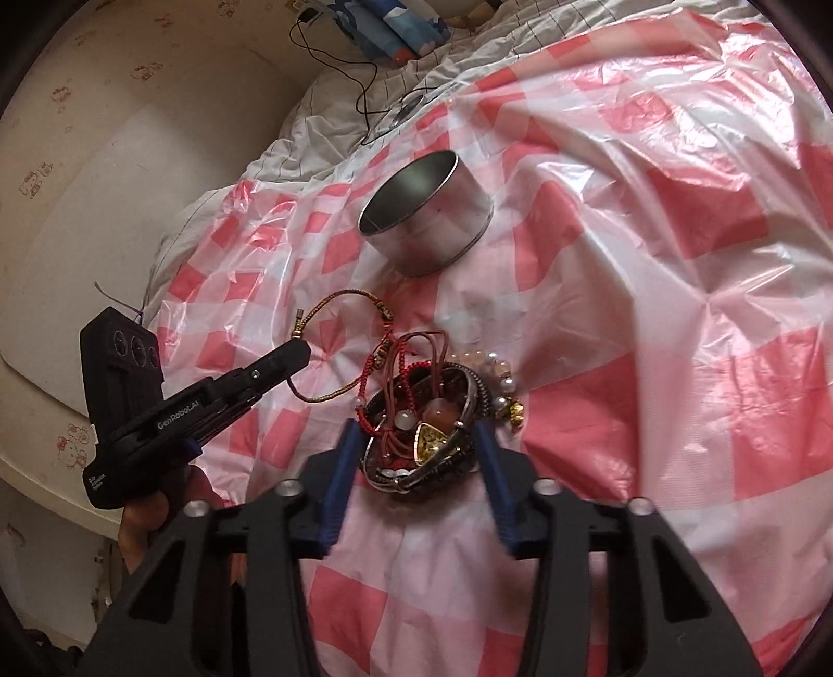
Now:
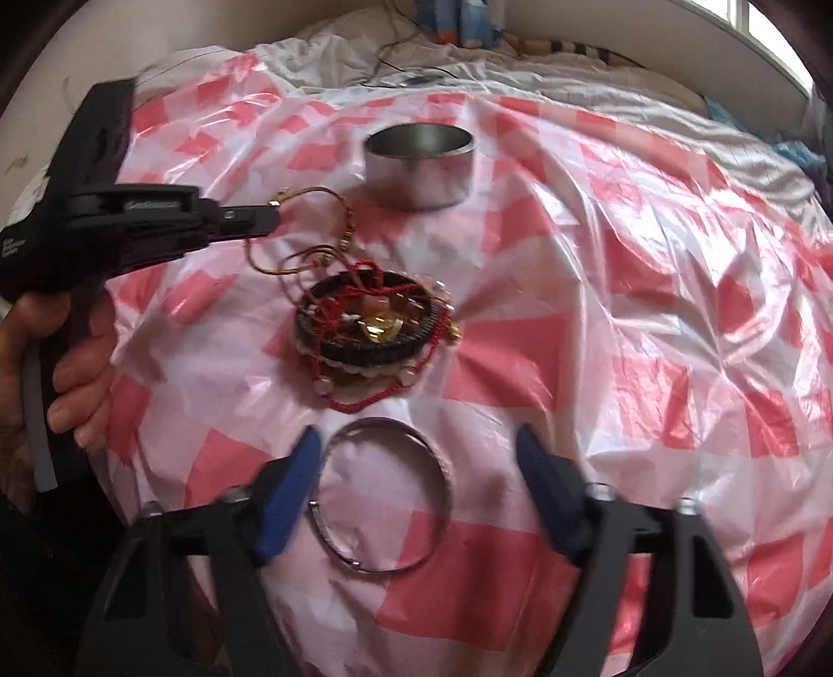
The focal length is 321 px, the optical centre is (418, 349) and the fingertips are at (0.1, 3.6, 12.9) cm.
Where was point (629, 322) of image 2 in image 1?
[729, 290]
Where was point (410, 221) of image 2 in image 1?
[440, 283]
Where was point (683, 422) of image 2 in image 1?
[827, 423]
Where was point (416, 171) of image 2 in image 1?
[416, 229]
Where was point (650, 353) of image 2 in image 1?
[764, 330]
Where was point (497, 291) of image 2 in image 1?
[551, 335]
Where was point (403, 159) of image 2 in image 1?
[398, 224]
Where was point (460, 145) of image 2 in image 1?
[447, 171]
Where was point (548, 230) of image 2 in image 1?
[577, 221]
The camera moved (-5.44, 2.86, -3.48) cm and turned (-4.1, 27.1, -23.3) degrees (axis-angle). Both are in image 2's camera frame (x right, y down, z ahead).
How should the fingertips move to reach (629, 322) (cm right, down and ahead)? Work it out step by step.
Match in image 1: (729, 290)
Lens distortion: too large to triangulate
Depth by eye ≈ 17.2 cm
Right of the camera ≈ 13.5 cm
Down from the camera ≈ -1.7 cm
From the fingertips = (right, down, depth) − fingertips = (13.5, -1.7, 17.2) − (0.1, 3.6, 12.9) = (13.4, -5.3, 4.3) cm
Between the fingers? no
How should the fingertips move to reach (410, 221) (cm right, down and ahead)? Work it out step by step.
Match in image 1: (440, 283)
Lens distortion: small
Corrected for the turn = (440, 283) rotated by (4.1, -27.1, 23.3) degrees = (317, 237)
Parallax in x = 317 − 410 = -93 px
Pixels from centre = 317 − 418 = -101 px
Depth = (focal length × move right − pixels from centre × move ahead) / parallax = (321 × (-5.44) − (-101) × (-3.48)) / (-93) = (-1746.24 − 351.48) / (-93) = -2097.72 / (-93) = 22.6 cm
Right of the camera ≈ -0.6 cm
Down from the camera ≈ -9.6 cm
From the fingertips = (right, down, depth) − fingertips = (-0.6, -9.6, 22.6) − (0.1, 3.6, 12.9) = (-0.7, -13.2, 9.7) cm
Between the fingers? no
